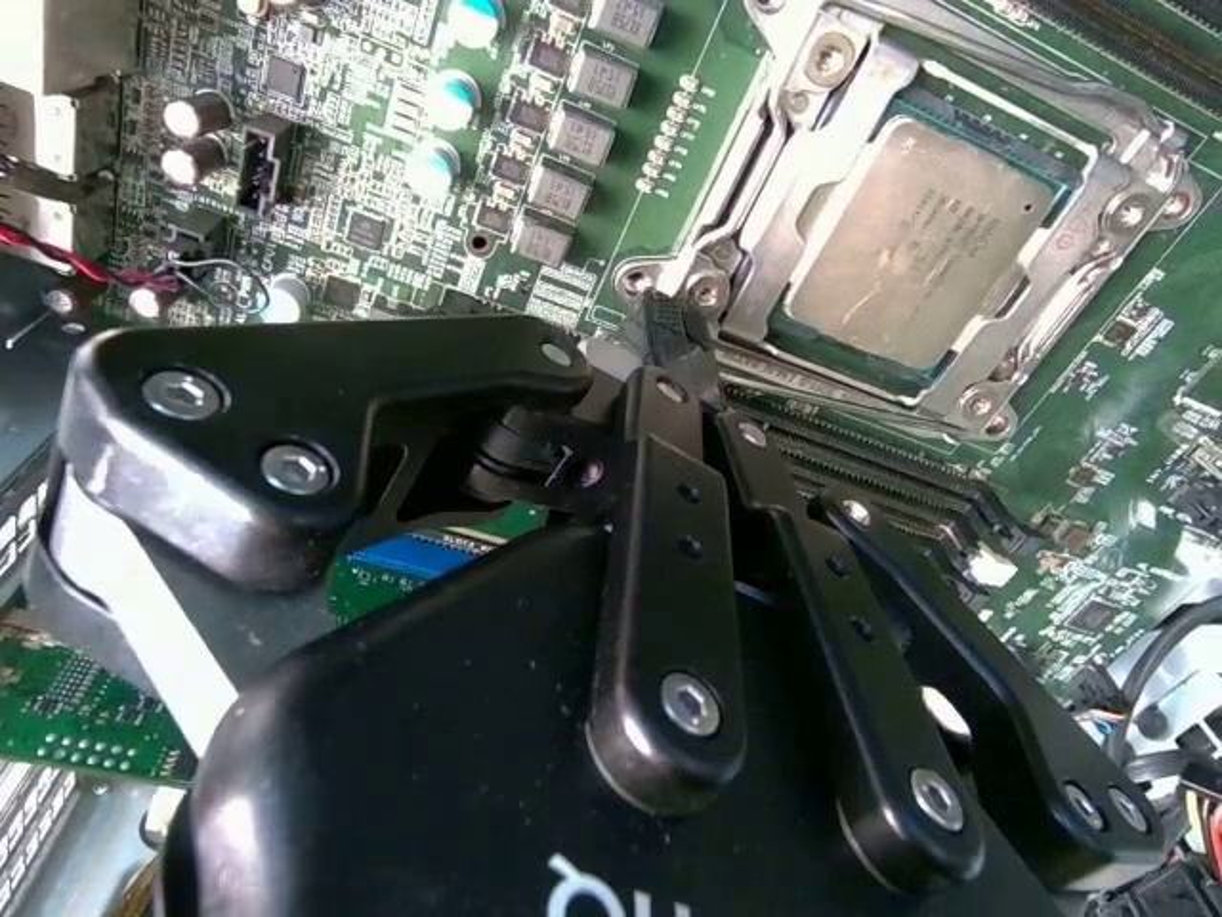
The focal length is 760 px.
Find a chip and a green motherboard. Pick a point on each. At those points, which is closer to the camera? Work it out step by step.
Chip: at (600, 77), depth: about 13.0 cm
Green motherboard: at (1104, 463), depth: about 19.3 cm
Compare the depths: 13.0 < 19.3
Answer: chip
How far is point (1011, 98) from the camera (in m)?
0.137
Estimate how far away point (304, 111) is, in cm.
13.8
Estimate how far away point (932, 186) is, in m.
0.143
